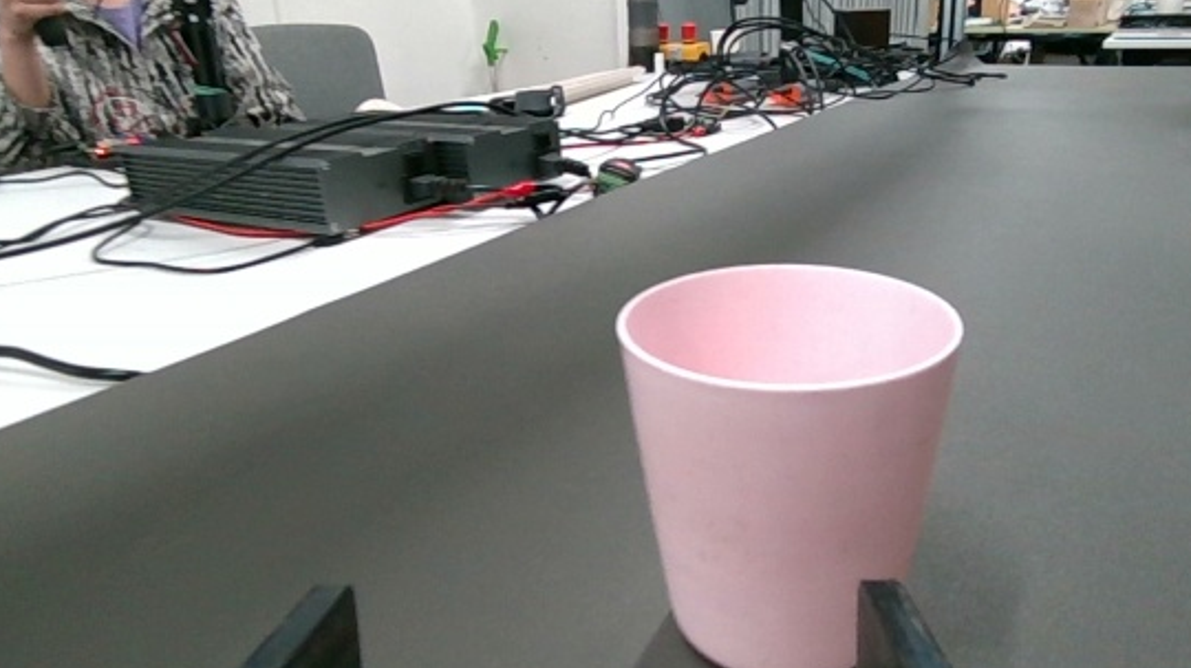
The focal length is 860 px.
Operator: wondering how long the cup near <775, 497> is
Robot: 9.9 centimeters
Operator: Estimate the cup near <775, 497>'s real width, not how big it looks in the image.
Robot: 6.2 centimeters
